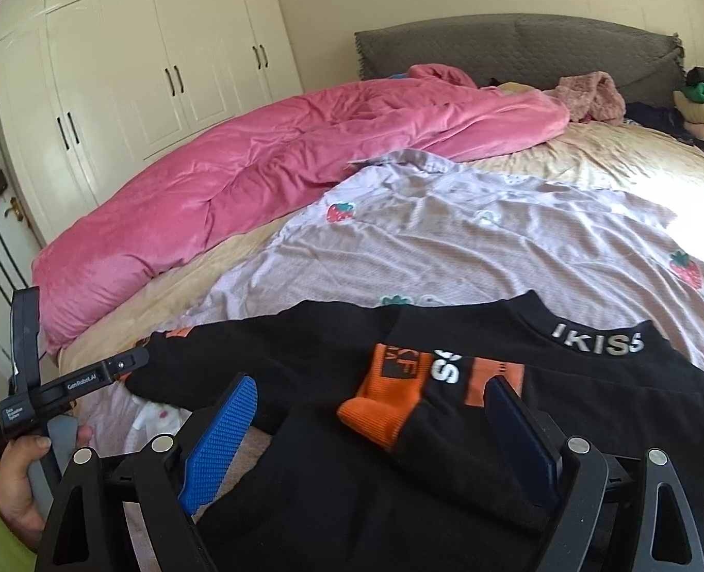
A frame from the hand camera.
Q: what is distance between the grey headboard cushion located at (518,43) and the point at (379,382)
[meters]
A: About 2.021 m, straight-line.
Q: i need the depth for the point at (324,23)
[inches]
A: Looks like 75.4 in.
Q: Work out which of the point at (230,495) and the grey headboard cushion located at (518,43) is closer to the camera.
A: The point at (230,495), I think.
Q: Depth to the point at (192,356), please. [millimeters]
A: The point at (192,356) sits about 334 mm away.
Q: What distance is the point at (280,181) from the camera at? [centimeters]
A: About 70.9 cm from the camera.
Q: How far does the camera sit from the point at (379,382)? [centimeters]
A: Somewhere near 24.7 cm.
